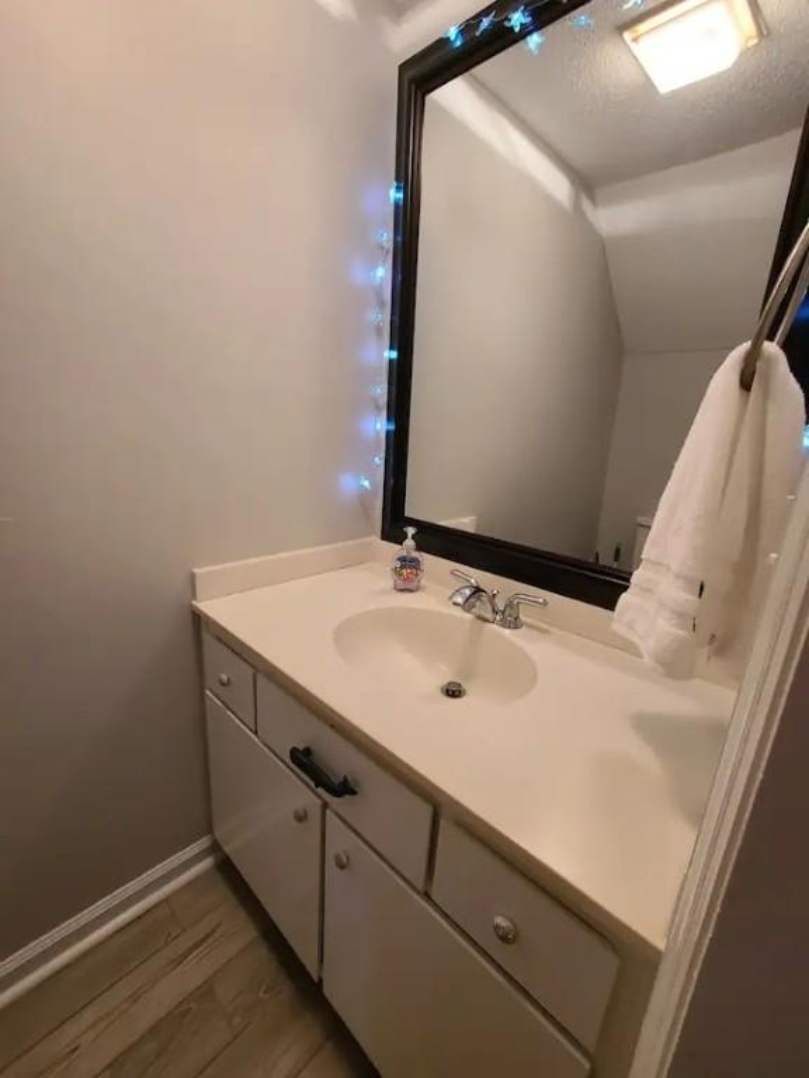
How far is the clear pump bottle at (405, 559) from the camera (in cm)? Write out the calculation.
Opposite edges: (408, 526), (408, 592)
True size ≈ 17.3 cm
Apparent size = 592 − 526 = 66 px
Focal length ≈ 450 px
Distance = focal length × true size / apparent size = 450 × 17.3 / 66 = 118.0 cm
